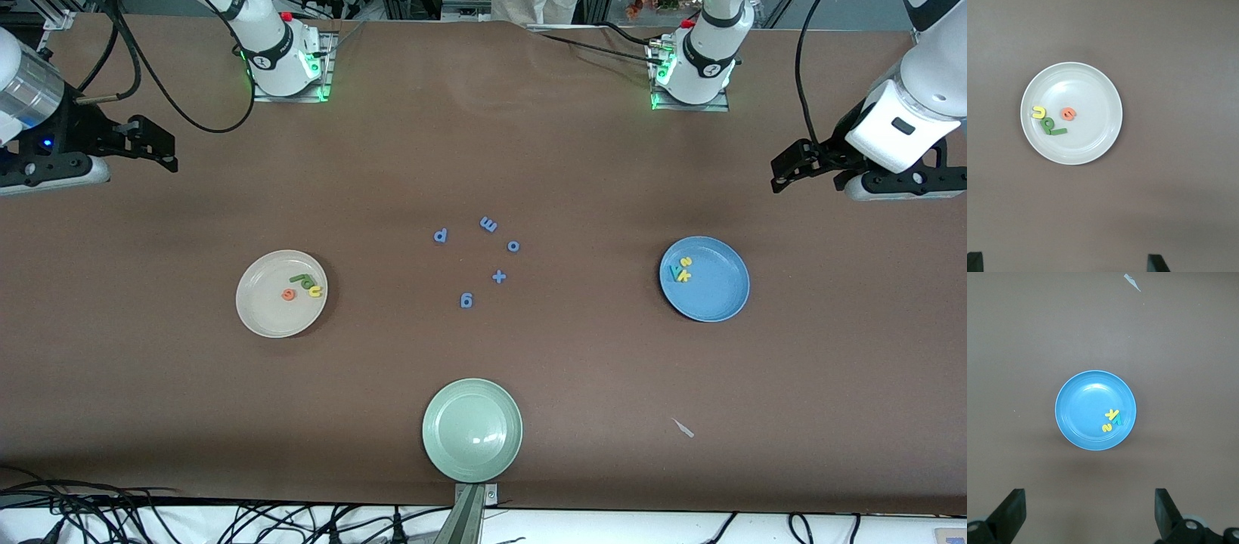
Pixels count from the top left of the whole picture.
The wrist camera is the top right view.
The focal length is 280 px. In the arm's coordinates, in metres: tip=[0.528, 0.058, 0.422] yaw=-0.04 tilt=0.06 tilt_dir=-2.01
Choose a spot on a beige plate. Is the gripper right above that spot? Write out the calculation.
Beige plate: pixel (1092, 86)
Where the gripper would land: (1083, 153)
Offset right in the image ≈ 0.020 m
Offset up in the image ≈ 0.133 m
Image right, in the arm's axes = (cos(yaw), sin(yaw)) = (cos(-0.04), sin(-0.04)) = (0.999, -0.040)
Image up, in the arm's axes = (-sin(yaw), cos(yaw)) = (0.040, 0.999)
Move = offset right × image right + offset up × image up = 0.020 × (0.999, -0.040) + 0.133 × (0.040, 0.999) = (0.025, 0.132) m
Target = tip + move = (0.528, 0.058) + (0.025, 0.132) = (0.553, 0.190) m
Distance to move = √(0.025² + 0.132²) = 0.134 m
Lined up (within 0.02 m)? 0.134 ≥ 0.02, so no
